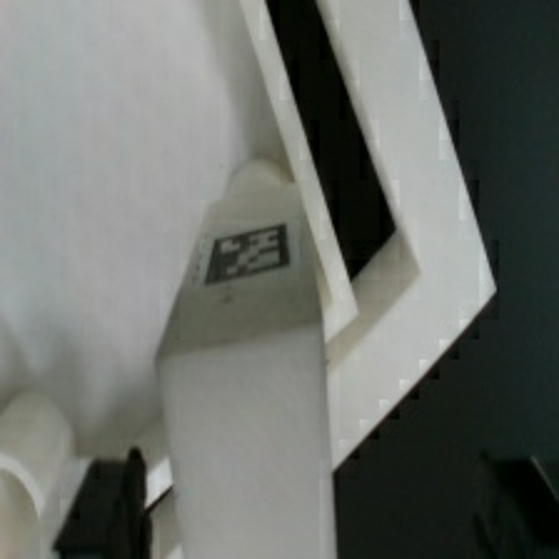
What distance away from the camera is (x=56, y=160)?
15.0 cm

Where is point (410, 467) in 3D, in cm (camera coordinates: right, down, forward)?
(5.9, 5.0, 18.3)

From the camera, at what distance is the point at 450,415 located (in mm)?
178

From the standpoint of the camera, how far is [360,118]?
126mm

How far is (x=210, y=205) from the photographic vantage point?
153 mm

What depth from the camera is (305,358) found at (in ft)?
0.22

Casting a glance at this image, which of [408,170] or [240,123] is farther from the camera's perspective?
[240,123]

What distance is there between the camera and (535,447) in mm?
183

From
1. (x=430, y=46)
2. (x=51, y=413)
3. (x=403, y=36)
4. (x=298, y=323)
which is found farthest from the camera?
(x=51, y=413)

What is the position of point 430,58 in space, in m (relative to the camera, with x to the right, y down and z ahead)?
(0.055, -0.046, 0.148)

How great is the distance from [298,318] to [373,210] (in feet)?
0.31

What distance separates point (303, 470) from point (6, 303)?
0.15 meters

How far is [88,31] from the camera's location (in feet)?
0.46

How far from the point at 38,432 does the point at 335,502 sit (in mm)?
129

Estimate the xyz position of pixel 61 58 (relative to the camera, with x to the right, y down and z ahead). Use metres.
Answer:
(-0.080, -0.044, 0.143)

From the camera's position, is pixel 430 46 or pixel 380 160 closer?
pixel 380 160

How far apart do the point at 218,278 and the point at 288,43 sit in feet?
0.25

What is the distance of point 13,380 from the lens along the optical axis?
166 millimetres

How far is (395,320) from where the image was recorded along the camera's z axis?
0.14 m

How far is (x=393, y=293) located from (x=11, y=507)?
0.519 feet

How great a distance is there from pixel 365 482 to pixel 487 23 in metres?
0.12

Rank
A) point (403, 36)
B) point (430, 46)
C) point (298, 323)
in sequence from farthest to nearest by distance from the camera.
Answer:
point (430, 46), point (403, 36), point (298, 323)

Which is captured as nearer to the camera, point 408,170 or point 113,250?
point 408,170
